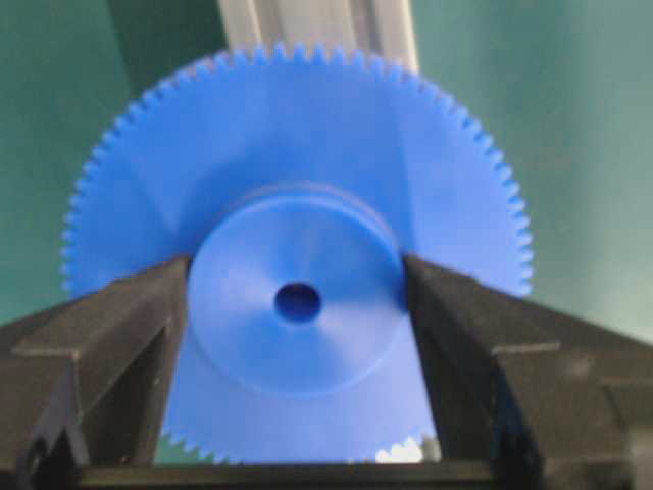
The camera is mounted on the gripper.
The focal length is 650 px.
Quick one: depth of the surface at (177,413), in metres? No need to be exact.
About 0.18 metres.
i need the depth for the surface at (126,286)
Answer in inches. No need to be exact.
About 5 inches.
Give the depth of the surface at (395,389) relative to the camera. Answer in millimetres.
About 171 millimetres.
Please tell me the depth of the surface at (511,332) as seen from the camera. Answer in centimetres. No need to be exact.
About 10 centimetres.
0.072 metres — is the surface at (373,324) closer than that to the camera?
Nope.
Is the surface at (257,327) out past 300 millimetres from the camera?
Nope.
